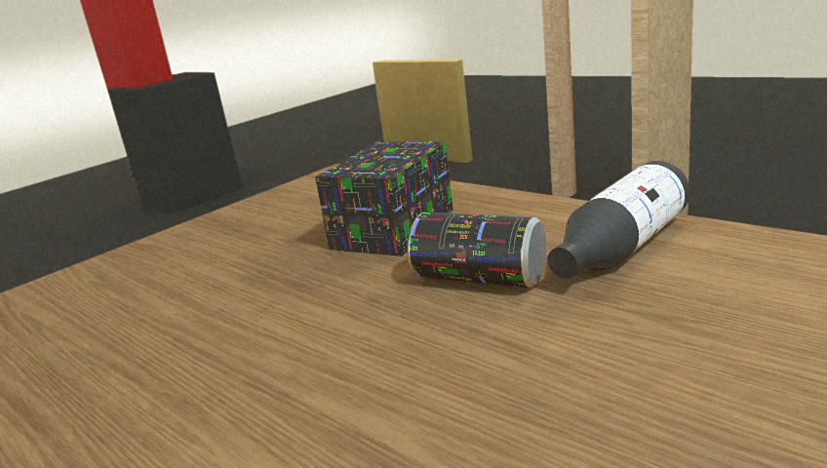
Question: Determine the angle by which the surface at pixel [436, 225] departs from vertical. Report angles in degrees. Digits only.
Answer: 61

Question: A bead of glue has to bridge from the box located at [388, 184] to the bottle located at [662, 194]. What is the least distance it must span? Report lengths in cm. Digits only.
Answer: 17.8

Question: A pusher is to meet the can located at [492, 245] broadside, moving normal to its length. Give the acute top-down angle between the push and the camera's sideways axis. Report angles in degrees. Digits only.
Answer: 61

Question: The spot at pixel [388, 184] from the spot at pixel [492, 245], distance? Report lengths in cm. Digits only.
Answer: 15.3

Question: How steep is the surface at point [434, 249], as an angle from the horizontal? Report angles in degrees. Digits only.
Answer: 71

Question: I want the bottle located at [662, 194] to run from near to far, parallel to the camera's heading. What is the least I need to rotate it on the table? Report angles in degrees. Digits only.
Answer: 45

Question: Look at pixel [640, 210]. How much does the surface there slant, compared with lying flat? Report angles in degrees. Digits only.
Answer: 55

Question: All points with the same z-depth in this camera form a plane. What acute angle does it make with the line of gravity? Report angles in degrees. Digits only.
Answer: 22

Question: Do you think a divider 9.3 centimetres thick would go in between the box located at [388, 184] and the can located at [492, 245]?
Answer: no

